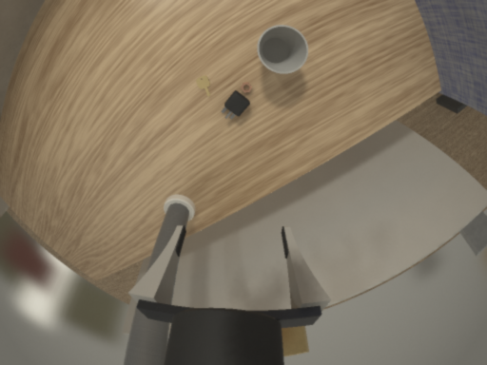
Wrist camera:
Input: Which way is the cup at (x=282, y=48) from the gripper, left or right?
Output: right
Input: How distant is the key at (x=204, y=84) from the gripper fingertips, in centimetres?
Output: 33.0
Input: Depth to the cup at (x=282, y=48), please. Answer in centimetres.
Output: 33.2
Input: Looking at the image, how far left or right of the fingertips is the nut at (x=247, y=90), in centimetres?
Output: right: 1.2
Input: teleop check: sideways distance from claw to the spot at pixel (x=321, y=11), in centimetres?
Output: right: 15.8
